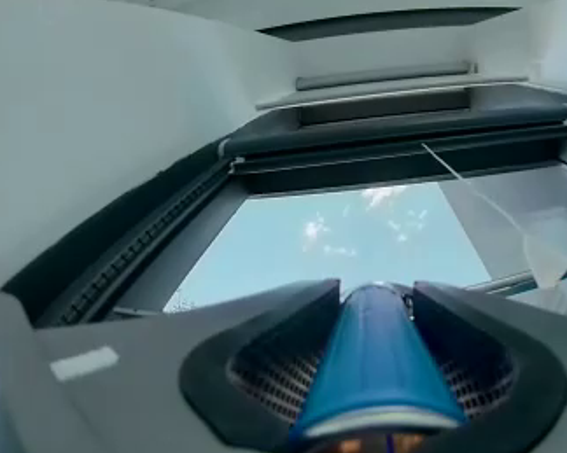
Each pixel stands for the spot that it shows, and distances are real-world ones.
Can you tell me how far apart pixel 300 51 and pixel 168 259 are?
1.00m

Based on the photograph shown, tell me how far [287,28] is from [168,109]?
3.268 ft

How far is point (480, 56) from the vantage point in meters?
0.67

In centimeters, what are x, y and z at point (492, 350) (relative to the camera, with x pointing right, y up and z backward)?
(4.9, -3.6, -5.4)

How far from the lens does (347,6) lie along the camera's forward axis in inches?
34.68

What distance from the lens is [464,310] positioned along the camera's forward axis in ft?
0.23

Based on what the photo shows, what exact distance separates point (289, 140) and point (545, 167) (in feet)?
1.66

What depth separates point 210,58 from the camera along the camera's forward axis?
1.585ft

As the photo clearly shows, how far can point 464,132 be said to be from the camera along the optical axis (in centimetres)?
34.4

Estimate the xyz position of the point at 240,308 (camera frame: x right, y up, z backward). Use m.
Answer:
(-0.013, -0.024, -0.084)

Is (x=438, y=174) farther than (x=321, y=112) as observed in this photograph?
No

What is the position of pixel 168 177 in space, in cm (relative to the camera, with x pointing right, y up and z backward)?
(-17.3, 6.5, -40.7)

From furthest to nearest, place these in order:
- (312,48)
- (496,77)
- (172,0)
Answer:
1. (172,0)
2. (312,48)
3. (496,77)

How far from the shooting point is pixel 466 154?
1.167ft

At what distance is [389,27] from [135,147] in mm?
1159

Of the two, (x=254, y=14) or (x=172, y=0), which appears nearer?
(x=254, y=14)

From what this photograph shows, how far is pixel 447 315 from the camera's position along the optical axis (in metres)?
0.08

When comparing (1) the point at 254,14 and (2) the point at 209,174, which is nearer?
(2) the point at 209,174

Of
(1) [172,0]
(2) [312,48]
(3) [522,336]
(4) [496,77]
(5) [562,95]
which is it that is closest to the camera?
(3) [522,336]

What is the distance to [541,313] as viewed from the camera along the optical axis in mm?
52

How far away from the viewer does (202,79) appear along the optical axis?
46.8 cm

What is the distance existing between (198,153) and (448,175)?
453mm

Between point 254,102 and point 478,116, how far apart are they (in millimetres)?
551
